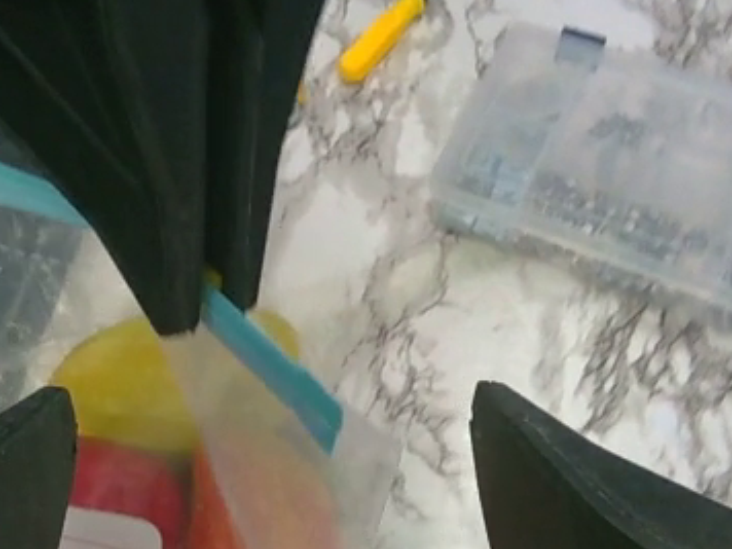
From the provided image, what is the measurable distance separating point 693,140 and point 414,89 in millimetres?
169

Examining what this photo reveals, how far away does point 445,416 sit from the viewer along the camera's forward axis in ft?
1.337

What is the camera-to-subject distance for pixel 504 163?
1.458ft

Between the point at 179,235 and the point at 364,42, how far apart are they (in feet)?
1.328

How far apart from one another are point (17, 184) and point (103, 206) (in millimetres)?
60

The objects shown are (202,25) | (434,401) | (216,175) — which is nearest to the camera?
(202,25)

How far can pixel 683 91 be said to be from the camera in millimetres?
476

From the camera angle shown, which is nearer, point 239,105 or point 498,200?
point 239,105

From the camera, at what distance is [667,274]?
1.374 ft

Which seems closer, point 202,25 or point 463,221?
point 202,25

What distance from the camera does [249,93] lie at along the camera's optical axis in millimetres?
140

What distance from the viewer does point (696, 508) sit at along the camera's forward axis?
88mm

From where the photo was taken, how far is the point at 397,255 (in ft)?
1.500

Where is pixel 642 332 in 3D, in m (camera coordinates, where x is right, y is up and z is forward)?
(0.144, -0.030, 0.434)

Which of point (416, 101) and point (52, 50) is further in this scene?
point (416, 101)

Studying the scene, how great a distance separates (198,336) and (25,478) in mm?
60

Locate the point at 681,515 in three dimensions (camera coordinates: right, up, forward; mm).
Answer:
(33, -25, 86)

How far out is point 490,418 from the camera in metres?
0.133

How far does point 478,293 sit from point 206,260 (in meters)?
0.294

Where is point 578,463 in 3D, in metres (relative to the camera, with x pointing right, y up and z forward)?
(0.026, -0.024, 0.102)

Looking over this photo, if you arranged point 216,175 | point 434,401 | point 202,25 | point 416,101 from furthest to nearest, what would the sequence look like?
point 416,101, point 434,401, point 216,175, point 202,25

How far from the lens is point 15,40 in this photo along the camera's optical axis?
0.139m
